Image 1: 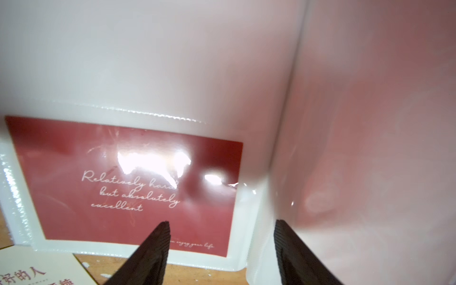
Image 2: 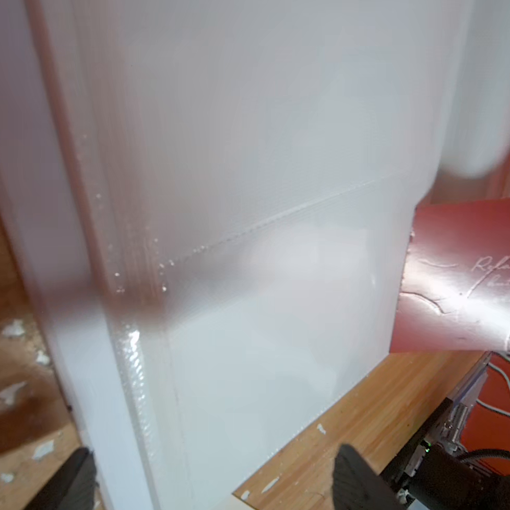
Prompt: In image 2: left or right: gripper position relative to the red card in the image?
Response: Left.

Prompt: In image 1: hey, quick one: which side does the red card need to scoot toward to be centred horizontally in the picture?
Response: Right.

